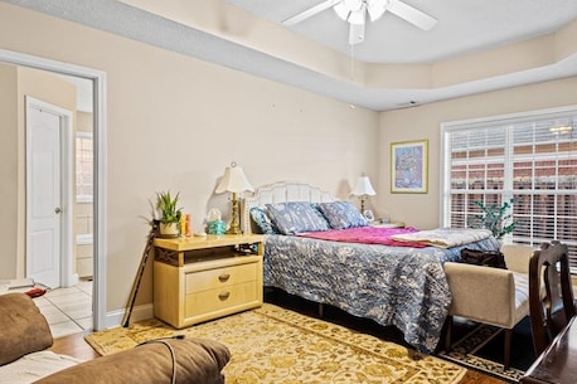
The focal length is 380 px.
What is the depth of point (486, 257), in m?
2.875
